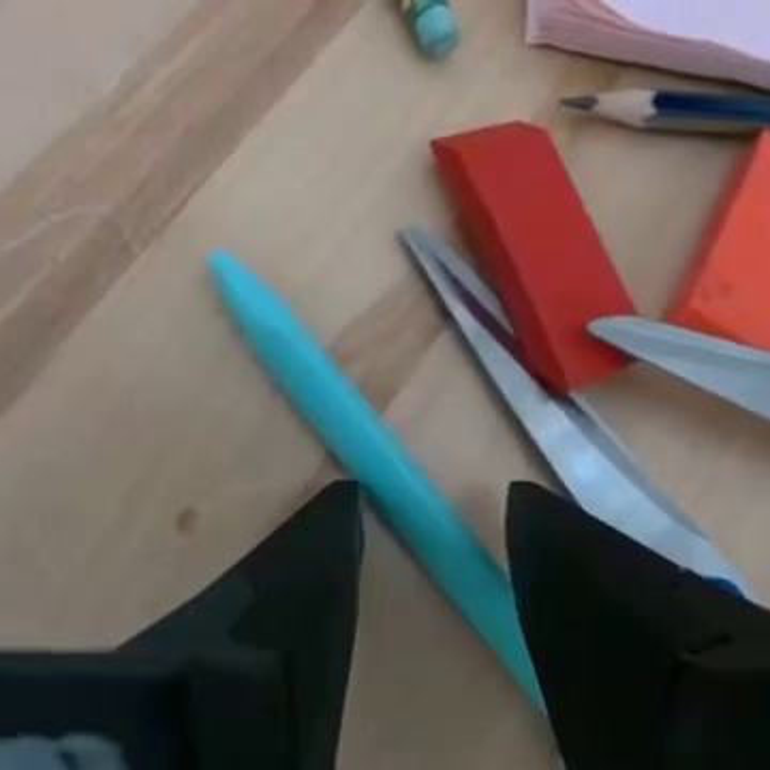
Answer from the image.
[request] Should a centred tool travel away from or towards the right side of the frame to grab the red block eraser at (535, 244)?
[reply] towards
[request] With left and right reversed by mistake, which of the orange block eraser at (766, 242) or the red block eraser at (535, 244) would be picked as 'the one on the right'?
[reply] the red block eraser
[request] To move the blue-handled scissors closer to the middle of the picture, which way would it have to go, right or left?
[reply] left
[request] Would a line sliding down from the top of the photo reach the blue-handled scissors before the orange block eraser at (766, 242)?
[reply] no
